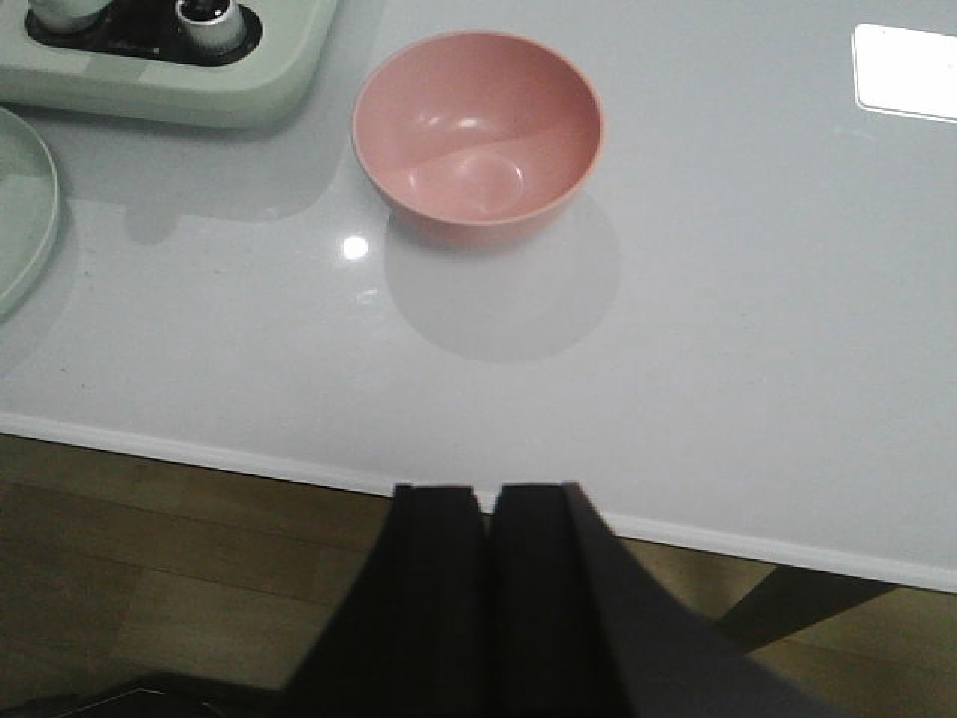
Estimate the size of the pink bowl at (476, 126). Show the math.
True size ≈ 13.2 cm
Edge pixels: (353, 137), (600, 137)
Size in the image = 600 − 353 = 247 px
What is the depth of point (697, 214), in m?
0.44
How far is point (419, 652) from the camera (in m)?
0.07
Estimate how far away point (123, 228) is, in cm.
43.1
